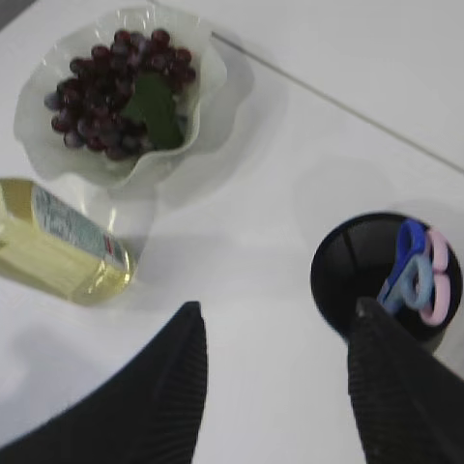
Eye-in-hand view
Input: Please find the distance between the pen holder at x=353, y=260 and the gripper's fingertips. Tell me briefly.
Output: Distance from the fingertips to the pen holder: 22.0 centimetres.
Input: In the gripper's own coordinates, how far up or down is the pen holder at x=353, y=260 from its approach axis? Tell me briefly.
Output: You'd move 9.5 centimetres down.
